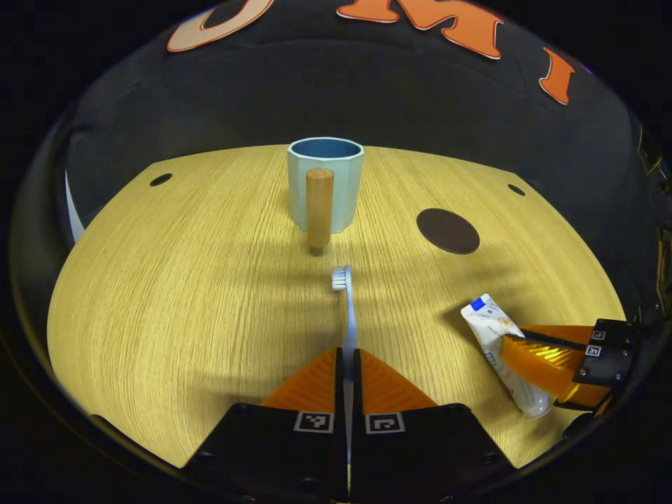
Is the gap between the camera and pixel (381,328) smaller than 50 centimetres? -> Yes
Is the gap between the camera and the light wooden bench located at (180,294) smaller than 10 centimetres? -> No
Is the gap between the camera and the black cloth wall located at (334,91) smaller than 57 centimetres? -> Yes
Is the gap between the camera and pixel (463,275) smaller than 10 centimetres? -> No
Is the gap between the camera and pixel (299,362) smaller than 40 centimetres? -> Yes
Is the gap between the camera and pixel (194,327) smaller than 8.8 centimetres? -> No
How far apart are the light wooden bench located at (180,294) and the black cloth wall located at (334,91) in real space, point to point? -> 49.3 centimetres
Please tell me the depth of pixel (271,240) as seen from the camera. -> 27.2 centimetres
